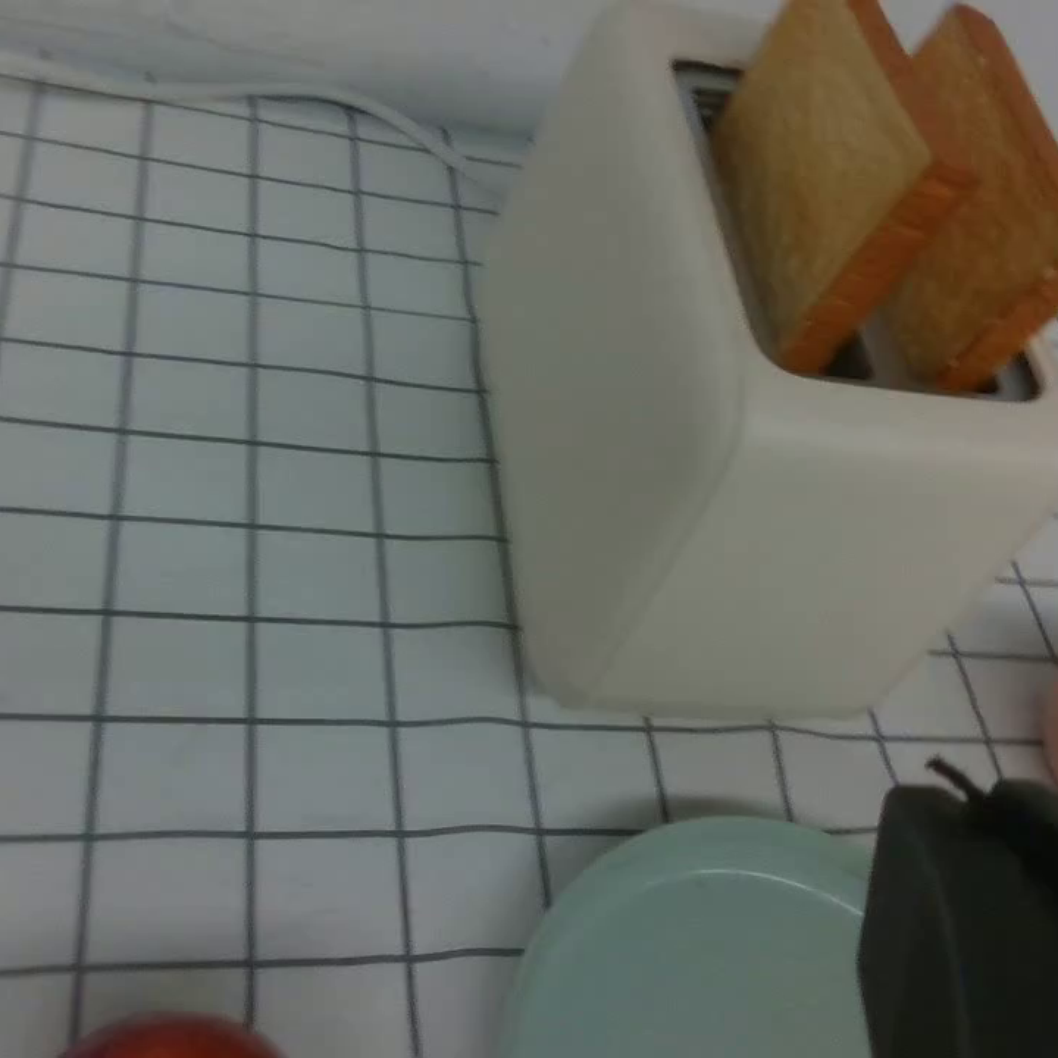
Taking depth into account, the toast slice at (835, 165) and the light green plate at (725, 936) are 0.25 m apart.
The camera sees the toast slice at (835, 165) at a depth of 0.38 m.
